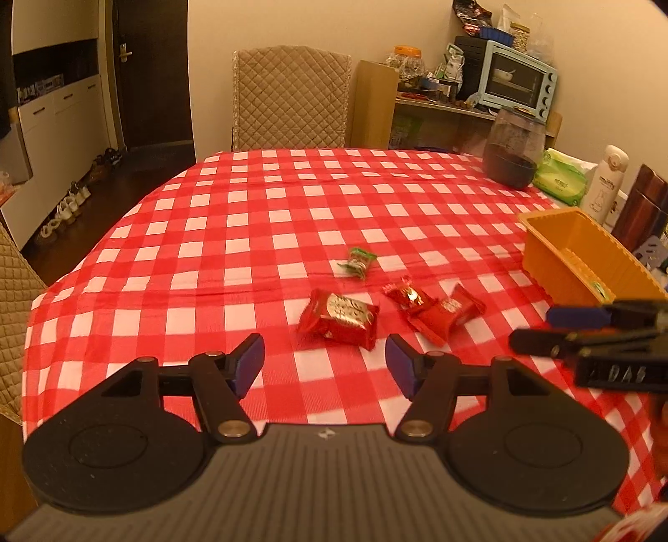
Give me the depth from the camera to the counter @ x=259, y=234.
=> Somewhere near 36.5 centimeters.
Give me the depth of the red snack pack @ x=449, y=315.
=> Somewhere near 25.6 centimeters.
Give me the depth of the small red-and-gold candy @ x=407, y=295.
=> Somewhere near 28.3 centimeters.
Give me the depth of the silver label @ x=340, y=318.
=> Somewhere near 24.3 centimeters.
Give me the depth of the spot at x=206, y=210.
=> Somewhere near 39.9 centimeters.
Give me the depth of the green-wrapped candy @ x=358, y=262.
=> Somewhere near 31.8 centimeters.
